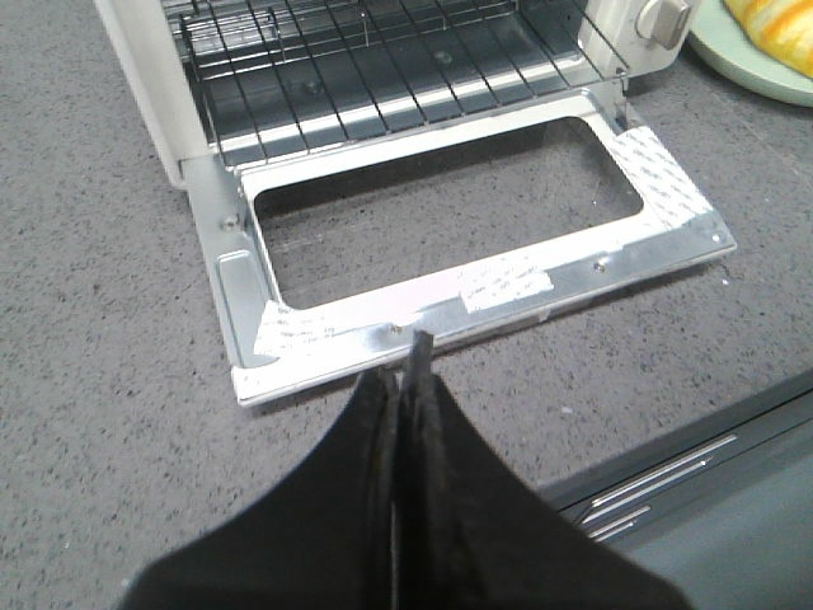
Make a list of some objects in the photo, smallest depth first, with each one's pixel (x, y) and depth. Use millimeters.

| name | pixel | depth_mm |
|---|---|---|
| white toaster oven | [319, 163] | 380 |
| green plate | [715, 36] | 512 |

